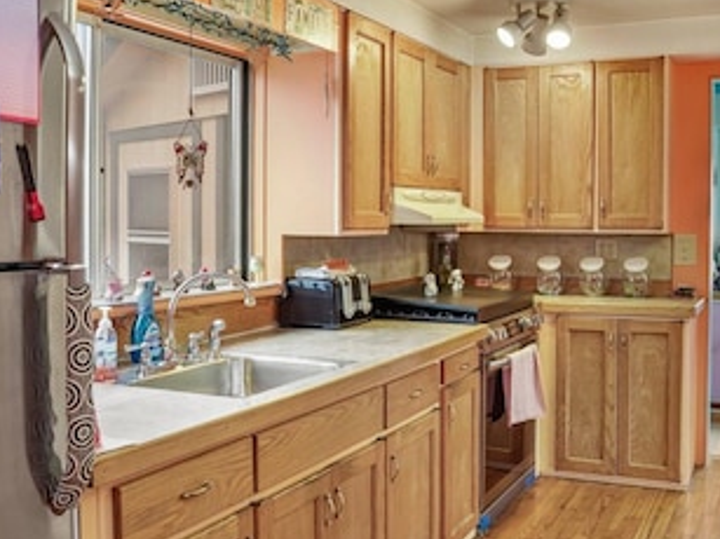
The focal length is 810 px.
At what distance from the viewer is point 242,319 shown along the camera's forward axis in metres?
3.09

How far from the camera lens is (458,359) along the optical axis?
318cm

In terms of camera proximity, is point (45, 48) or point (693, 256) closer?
point (45, 48)

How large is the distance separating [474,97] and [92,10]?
2.47m

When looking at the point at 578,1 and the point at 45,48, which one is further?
the point at 578,1

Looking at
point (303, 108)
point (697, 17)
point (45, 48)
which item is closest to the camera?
point (45, 48)

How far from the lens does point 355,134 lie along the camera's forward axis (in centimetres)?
325

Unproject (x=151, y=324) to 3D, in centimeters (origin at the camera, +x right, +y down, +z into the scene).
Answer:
(-62, 16, 255)

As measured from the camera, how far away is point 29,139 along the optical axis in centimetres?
139

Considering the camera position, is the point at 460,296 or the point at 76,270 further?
the point at 460,296

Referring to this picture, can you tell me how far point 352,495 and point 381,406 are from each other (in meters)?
0.29

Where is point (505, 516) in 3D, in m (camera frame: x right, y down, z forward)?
(0.67, 1.11, 3.70)

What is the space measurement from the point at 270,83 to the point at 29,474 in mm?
2154

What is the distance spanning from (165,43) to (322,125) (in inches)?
26.1

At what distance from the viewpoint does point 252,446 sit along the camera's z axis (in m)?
2.03

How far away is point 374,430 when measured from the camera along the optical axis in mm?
2578

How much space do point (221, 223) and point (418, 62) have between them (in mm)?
1294

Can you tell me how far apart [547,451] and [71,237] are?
3311 mm

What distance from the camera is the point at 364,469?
253cm

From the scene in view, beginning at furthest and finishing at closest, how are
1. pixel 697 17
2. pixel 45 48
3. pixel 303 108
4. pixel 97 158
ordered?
1. pixel 697 17
2. pixel 303 108
3. pixel 97 158
4. pixel 45 48

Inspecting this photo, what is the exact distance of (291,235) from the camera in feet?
10.9

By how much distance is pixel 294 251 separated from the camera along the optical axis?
11.2ft

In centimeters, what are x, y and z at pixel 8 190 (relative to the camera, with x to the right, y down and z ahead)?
(-56, -13, 136)
